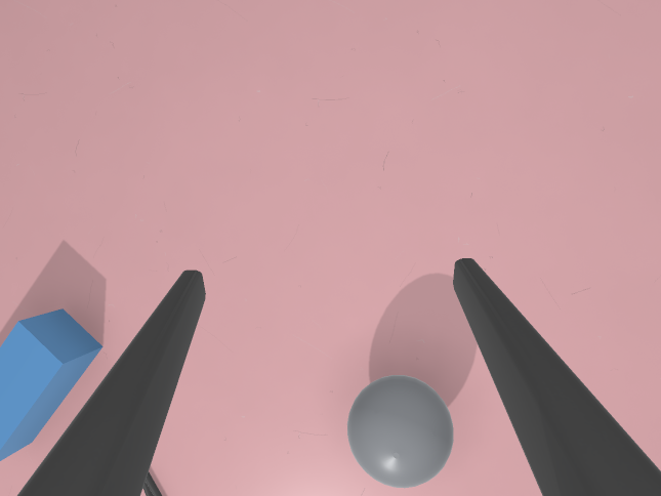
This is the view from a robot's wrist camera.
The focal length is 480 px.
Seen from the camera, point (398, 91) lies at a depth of 32.5 centimeters.
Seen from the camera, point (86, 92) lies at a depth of 37.1 centimeters.
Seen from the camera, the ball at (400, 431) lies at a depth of 27.8 centimeters.
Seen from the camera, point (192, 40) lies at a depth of 35.1 centimeters.
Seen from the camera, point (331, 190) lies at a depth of 34.0 centimeters.
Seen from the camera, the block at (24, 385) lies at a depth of 35.2 centimeters.
